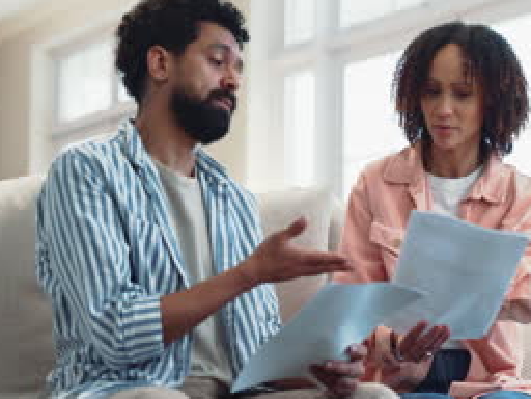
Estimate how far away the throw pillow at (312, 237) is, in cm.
234.6
